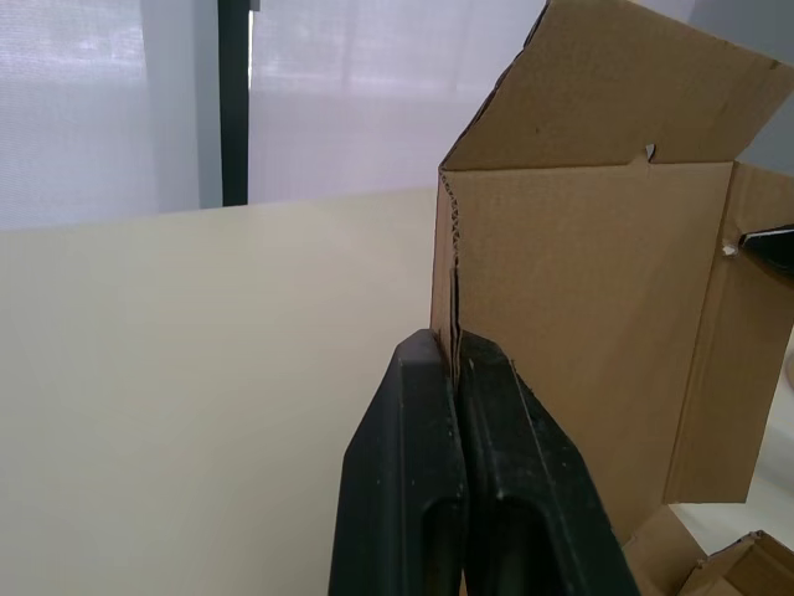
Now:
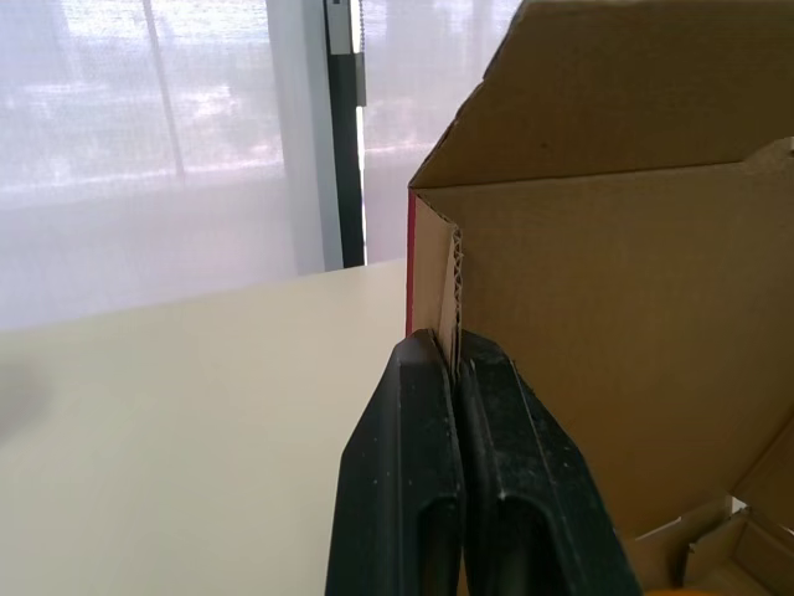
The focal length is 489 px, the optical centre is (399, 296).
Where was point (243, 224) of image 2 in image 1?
[92, 141]
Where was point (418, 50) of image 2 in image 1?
out of view
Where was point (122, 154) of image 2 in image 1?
out of view
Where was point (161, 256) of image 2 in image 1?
out of view
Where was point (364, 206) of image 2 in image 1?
[250, 135]
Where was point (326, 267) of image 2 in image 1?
[202, 204]
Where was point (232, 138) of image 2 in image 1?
[76, 21]
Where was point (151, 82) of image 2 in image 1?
out of view
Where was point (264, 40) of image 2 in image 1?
out of view
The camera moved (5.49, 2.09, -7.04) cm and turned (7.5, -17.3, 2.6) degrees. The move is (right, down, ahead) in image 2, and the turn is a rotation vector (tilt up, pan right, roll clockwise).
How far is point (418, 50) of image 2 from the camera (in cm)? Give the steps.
In image 1: out of view, so can't triangulate
Depth by eye ≈ 71.8 cm
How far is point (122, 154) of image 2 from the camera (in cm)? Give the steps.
In image 1: out of view, so can't triangulate
Depth by eye ≈ 62.1 cm
